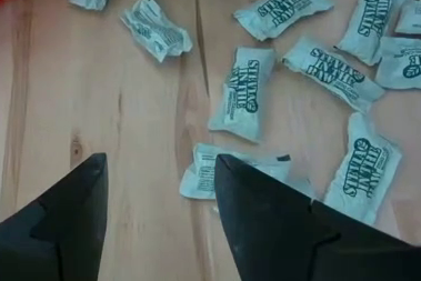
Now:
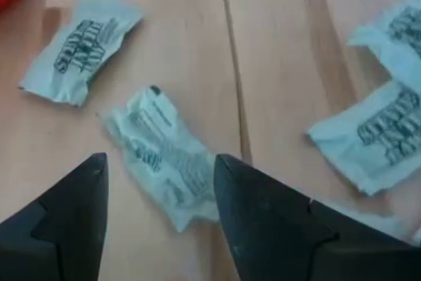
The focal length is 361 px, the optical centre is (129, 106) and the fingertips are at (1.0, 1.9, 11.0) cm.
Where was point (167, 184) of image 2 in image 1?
[155, 43]
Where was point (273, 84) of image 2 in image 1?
out of view
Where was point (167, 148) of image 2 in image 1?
[154, 26]
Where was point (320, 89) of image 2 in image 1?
out of view
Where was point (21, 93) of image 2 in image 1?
[69, 6]
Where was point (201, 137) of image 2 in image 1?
[173, 20]
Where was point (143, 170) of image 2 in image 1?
[142, 39]
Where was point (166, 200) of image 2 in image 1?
[154, 51]
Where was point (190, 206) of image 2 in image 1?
[166, 50]
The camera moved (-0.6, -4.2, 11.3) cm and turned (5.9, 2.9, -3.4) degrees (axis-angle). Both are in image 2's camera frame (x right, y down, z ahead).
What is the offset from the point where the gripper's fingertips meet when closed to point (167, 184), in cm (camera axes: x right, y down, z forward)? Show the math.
Match in image 1: (155, 43)
Lens distortion: small
With the camera's turn undone = (155, 43) rotated by (-5.9, -2.9, 3.4) degrees = (139, 82)
Disparity in y = 82 - 184 = -102 px
Pixels from centre = 82 - 106 = -24 px
Depth = (focal length × move down - pixels from centre × move ahead) / disparity = (361 × (-4.2) - (-24) × 11.3) / (-102) = (-1516.2 - (-271.2)) / (-102) = -1245 / (-102) = 12.2 cm
Right of the camera = (x - centre x) × depth / focal length = (167 - 129) × 12.2 / 361 = 1.3 cm
Down from the camera = (y - centre y) × depth / focal length = (184 - 106) × 12.2 / 361 = 2.6 cm
Offset = (right, down, depth) - fingertips = (1.3, 2.6, 12.2) - (1.0, 1.9, 11.0) = (0.3, 0.7, 1.2) cm
Is that point where the fingertips would close? maybe
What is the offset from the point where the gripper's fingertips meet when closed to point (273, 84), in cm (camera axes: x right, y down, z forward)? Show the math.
Match in image 1: out of view, so can't triangulate
Depth by eye ≈ 14.4 cm
Right of the camera = (x - centre x) × depth / focal length = (273 - 129) × 14.4 / 361 = 5.7 cm
Down from the camera = (y - centre y) × depth / focal length = (84 - 106) × 14.4 / 361 = -0.9 cm
Offset = (right, down, depth) - fingertips = (5.7, -0.9, 14.4) - (1.0, 1.9, 11.0) = (4.7, -2.8, 3.4) cm
Is that point where the fingertips would close? no
